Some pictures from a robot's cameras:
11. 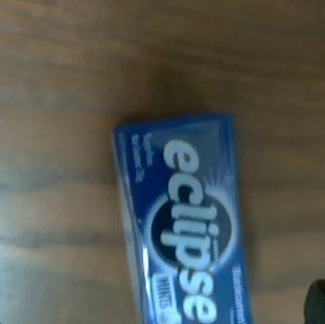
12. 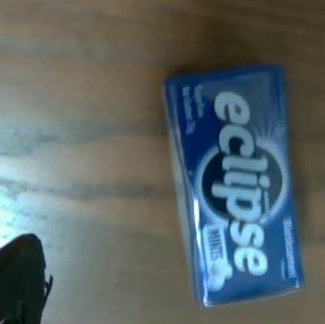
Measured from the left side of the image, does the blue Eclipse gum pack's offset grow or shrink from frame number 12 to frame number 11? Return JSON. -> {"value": "shrink"}
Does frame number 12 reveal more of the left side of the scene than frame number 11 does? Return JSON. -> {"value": "yes"}
